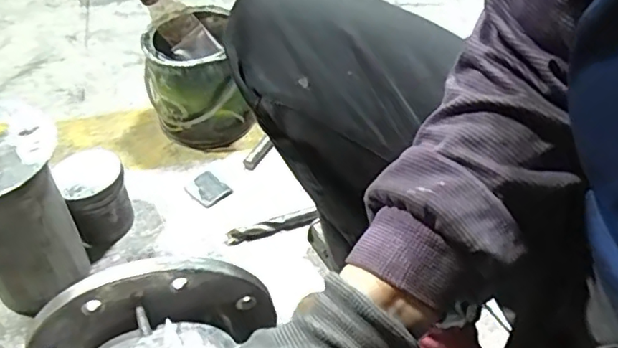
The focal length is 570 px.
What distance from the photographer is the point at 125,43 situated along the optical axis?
1075 mm

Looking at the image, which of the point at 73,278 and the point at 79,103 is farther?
the point at 79,103

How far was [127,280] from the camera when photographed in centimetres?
42.0

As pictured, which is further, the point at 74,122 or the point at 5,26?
the point at 5,26

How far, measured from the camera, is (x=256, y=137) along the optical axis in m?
0.89

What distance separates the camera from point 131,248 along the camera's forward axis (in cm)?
73.1

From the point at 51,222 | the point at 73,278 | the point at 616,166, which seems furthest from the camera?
the point at 73,278

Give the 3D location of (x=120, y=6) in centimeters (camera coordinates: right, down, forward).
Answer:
(-39.7, -35.0, 118.4)

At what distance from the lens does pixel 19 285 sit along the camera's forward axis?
61.3 cm

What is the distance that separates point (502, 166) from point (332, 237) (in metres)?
0.26

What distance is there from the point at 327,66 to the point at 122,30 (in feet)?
2.68

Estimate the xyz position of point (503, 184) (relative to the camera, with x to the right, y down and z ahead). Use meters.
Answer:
(0.103, 0.006, 0.306)

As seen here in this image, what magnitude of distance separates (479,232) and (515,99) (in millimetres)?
74

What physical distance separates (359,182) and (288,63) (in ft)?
0.35

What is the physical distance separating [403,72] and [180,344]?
0.26 meters

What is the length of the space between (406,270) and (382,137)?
0.451 feet

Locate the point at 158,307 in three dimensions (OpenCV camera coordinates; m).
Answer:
(-0.121, 0.108, 0.447)

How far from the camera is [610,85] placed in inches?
9.13

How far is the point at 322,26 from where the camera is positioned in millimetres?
436

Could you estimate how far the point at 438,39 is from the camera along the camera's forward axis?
1.407ft

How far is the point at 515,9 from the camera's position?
1.031 ft

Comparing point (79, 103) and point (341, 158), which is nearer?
point (341, 158)

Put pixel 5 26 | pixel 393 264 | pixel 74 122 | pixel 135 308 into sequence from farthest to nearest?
pixel 5 26, pixel 74 122, pixel 135 308, pixel 393 264
